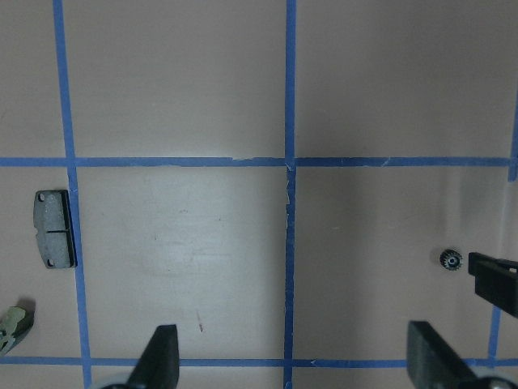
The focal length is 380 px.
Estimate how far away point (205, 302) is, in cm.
43.7
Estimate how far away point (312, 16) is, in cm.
38.5
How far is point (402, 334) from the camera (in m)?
0.441
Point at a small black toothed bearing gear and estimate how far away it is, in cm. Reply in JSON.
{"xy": [450, 258], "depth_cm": 41.7}
